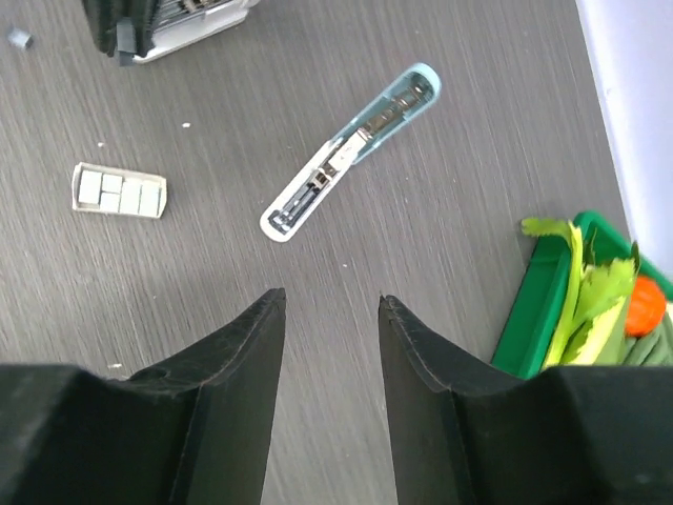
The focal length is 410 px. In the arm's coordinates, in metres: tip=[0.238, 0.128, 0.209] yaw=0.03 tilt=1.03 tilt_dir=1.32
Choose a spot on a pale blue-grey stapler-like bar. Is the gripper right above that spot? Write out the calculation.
Pale blue-grey stapler-like bar: pixel (412, 92)
Going straight down, the gripper lands at: (229, 295)
Gap right in the picture ≈ 0.099 m
Gap up in the picture ≈ 0.141 m
Picture right, in the arm's axes = (cos(yaw), sin(yaw)) = (cos(0.03), sin(0.03)) = (1.000, 0.030)
Picture up, in the arm's axes = (-sin(yaw), cos(yaw)) = (-0.030, 1.000)
Move = gap right · picture right + gap up · picture up = 0.099 · (1.000, 0.030) + 0.141 · (-0.030, 1.000) = (0.095, 0.144) m
Goal = tip + move = (0.238, 0.128) + (0.095, 0.144) = (0.333, 0.272) m
Length of the move = √(0.095² + 0.144²) = 0.173 m
Lined up (within 0.02 m)? 0.173 ≥ 0.02, so no
